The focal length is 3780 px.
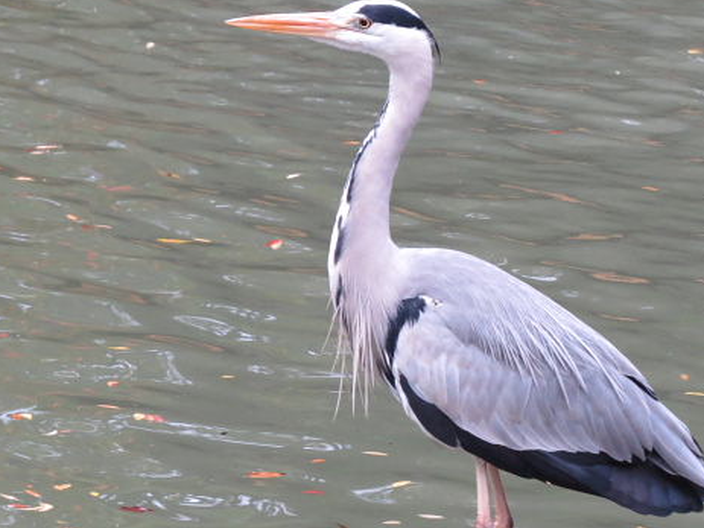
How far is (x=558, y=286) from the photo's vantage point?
17474mm

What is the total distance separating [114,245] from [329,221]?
4.89ft

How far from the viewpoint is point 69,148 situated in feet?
64.5

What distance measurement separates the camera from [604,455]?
33.7 ft

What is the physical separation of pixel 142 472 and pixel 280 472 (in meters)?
0.56

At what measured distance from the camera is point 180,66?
22.7 m

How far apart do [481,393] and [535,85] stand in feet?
44.8

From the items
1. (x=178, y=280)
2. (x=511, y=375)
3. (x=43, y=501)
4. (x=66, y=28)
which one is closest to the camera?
(x=511, y=375)

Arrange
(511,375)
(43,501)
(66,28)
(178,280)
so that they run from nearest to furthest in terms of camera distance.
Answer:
1. (511,375)
2. (43,501)
3. (178,280)
4. (66,28)

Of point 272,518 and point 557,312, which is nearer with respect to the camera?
point 557,312

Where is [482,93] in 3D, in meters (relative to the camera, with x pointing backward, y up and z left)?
(-23.38, 1.05, -0.81)

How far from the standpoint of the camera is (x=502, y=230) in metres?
18.8

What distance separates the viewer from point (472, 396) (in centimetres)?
1034

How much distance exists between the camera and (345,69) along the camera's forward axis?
23678 mm

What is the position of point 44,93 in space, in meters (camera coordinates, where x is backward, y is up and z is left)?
(-21.08, 0.95, 1.71)

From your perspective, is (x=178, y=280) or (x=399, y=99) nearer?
(x=399, y=99)

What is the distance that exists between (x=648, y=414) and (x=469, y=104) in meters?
12.8

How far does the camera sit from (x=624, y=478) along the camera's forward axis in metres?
10.2

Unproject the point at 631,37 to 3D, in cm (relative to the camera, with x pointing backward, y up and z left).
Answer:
(-2630, 158, -195)

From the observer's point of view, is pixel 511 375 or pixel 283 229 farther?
pixel 283 229

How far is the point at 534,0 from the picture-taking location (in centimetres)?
2747

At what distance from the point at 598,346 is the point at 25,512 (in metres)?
2.92

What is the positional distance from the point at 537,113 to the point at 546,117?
14 cm
